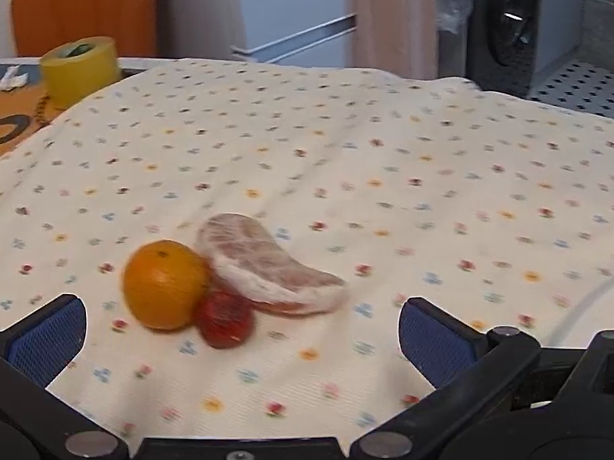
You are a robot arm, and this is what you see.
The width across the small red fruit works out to 2.6cm.
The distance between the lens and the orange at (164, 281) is 21.5cm.
